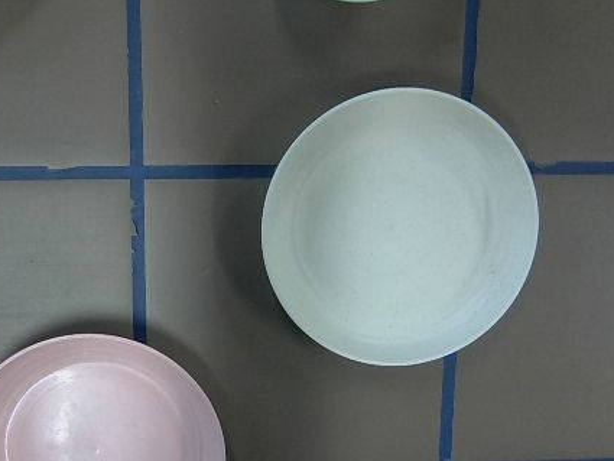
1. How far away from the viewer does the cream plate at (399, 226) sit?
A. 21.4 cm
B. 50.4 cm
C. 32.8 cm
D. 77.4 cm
B
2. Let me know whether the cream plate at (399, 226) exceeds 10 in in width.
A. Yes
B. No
B
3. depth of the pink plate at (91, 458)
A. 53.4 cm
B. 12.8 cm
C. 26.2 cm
A
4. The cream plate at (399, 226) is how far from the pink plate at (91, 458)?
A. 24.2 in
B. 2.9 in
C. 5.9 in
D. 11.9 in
D
